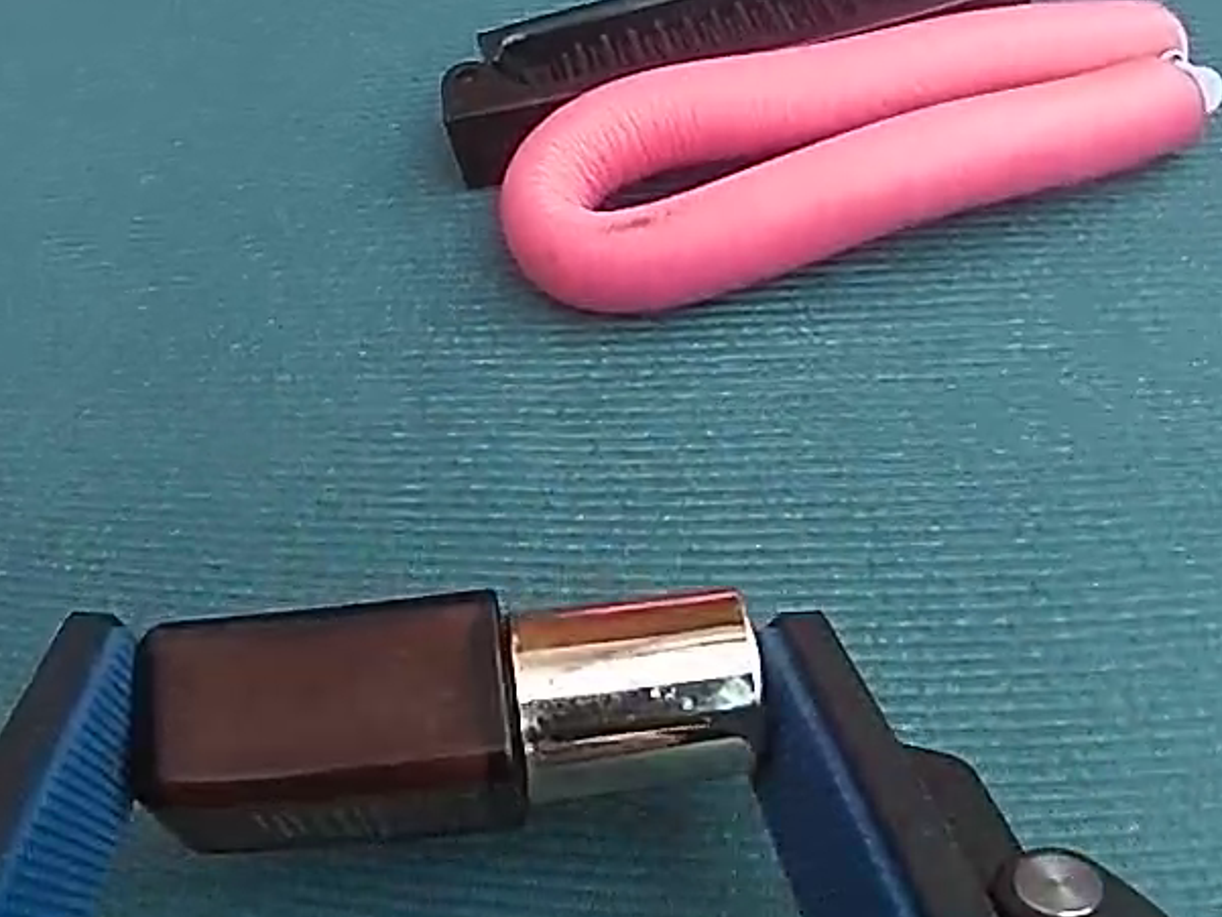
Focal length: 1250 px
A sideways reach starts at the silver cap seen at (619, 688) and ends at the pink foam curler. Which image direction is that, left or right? Right
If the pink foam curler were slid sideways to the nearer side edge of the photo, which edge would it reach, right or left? Right
